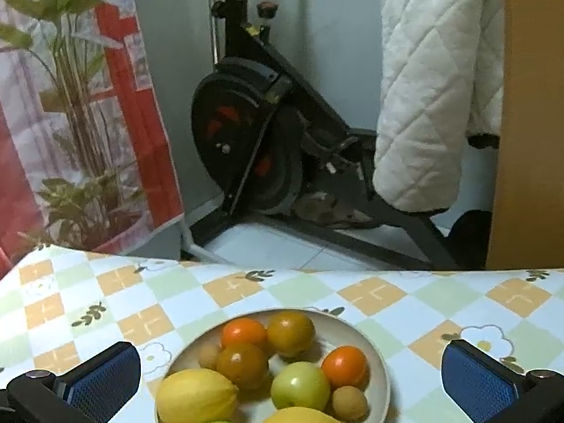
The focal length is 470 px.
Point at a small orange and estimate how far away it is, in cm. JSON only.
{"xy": [345, 366], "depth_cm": 35.7}
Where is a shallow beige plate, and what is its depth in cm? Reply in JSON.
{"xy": [335, 333], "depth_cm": 41.9}
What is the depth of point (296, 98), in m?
1.17
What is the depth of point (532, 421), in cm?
6.6
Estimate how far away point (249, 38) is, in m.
1.15
